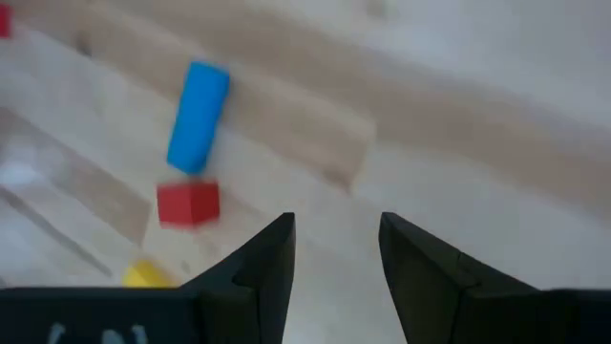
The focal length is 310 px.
* **the blue bar at (199, 117) sideways correction (cm; positive means right):** -8.7
* **forward gap from the fingertips along the gripper's axis to the blue bar at (199, 117) (cm):** 11.6
